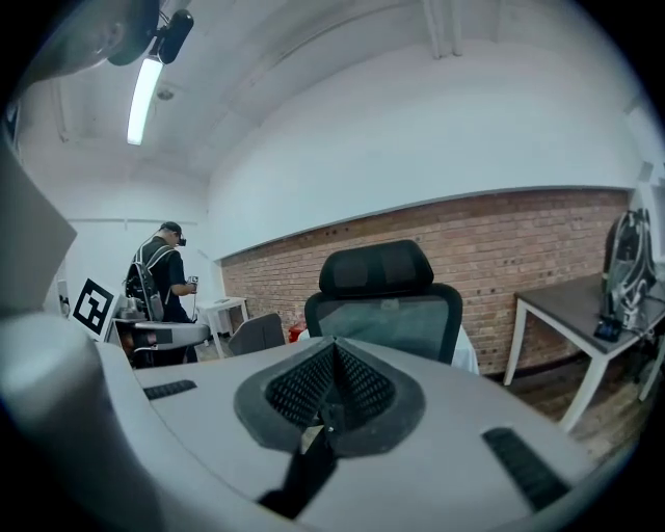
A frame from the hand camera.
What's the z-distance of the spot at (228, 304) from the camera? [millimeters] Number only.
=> 1798
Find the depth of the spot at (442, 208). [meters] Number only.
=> 0.877
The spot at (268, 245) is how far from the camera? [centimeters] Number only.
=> 170.2
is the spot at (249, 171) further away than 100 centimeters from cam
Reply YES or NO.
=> YES
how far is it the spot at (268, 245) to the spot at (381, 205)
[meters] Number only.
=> 1.301
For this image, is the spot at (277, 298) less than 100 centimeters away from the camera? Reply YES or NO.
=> NO
